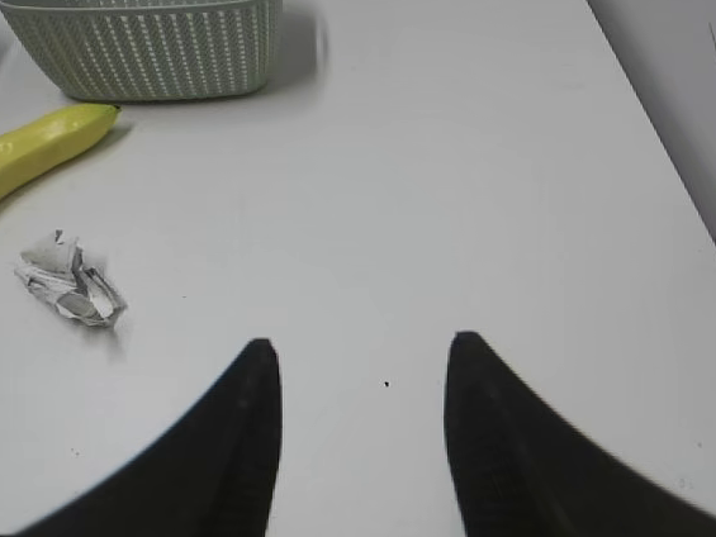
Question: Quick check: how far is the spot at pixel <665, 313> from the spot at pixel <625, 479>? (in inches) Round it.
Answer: About 14 inches

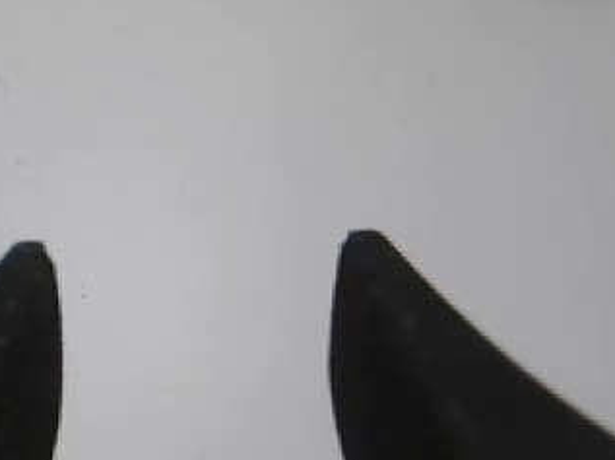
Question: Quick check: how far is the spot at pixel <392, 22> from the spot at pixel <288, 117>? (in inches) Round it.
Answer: About 3 inches

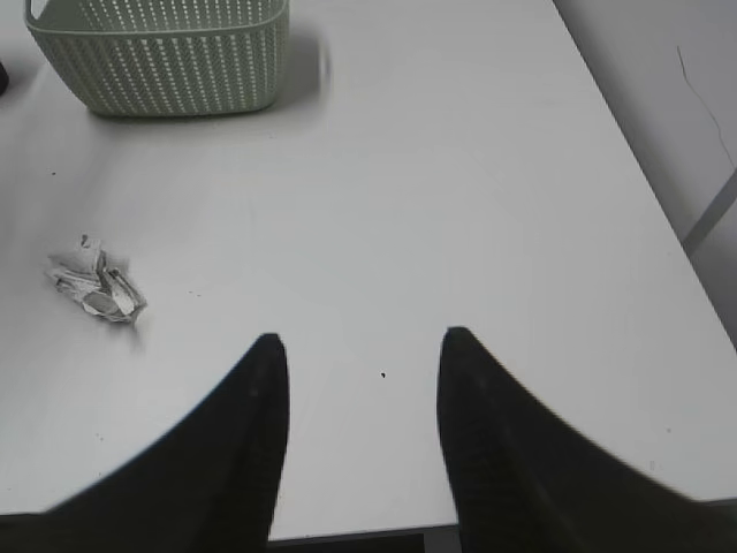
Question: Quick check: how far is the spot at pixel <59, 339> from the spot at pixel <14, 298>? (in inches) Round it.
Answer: About 2 inches

